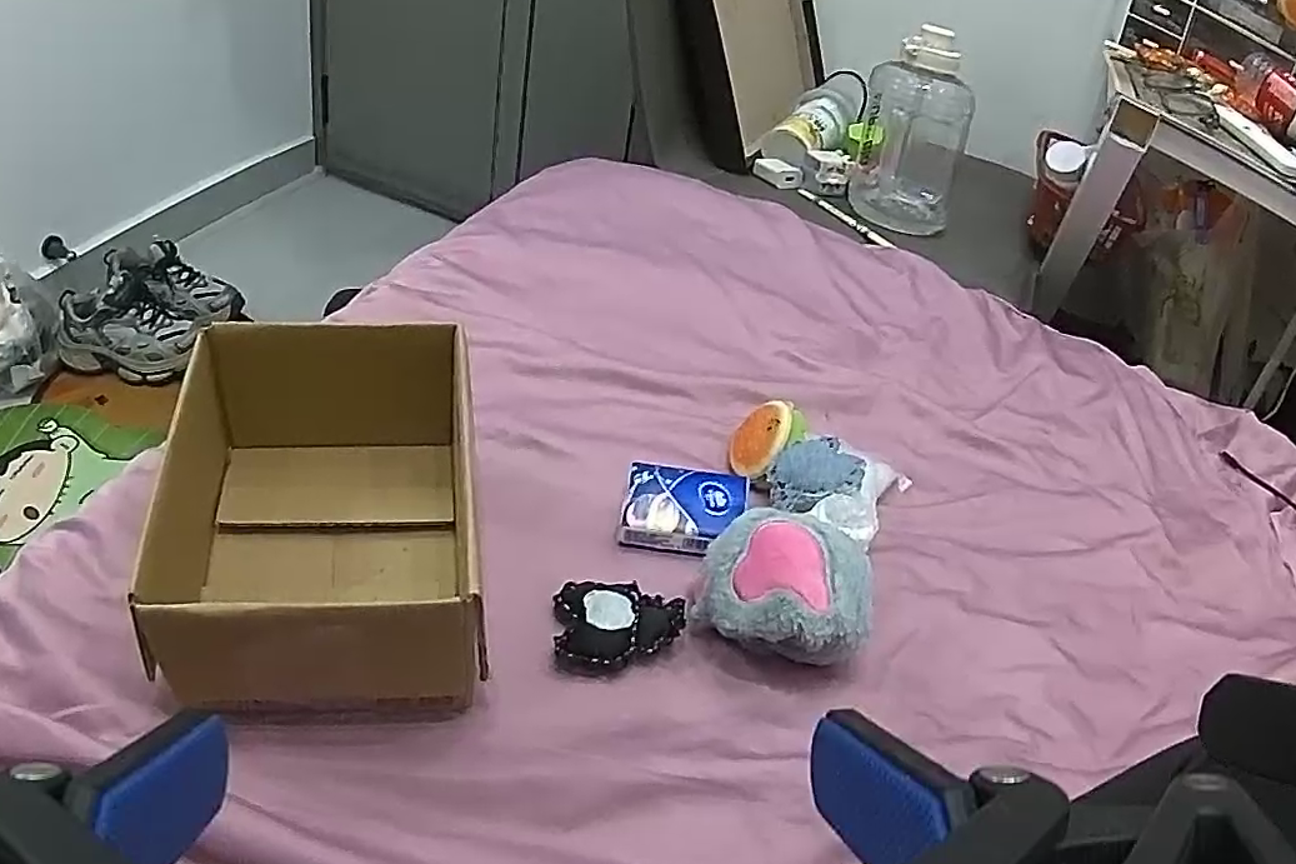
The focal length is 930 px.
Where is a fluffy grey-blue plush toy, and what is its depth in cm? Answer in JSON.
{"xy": [785, 585], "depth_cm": 41.9}
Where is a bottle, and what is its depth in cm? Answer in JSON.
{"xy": [917, 105], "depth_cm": 81.3}
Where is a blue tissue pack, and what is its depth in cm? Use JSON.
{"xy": [674, 512], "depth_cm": 51.3}
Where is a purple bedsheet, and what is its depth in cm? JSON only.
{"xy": [1077, 562], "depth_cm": 51.2}
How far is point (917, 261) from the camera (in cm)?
75.3
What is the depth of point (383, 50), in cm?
155.7
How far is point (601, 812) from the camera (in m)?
0.40
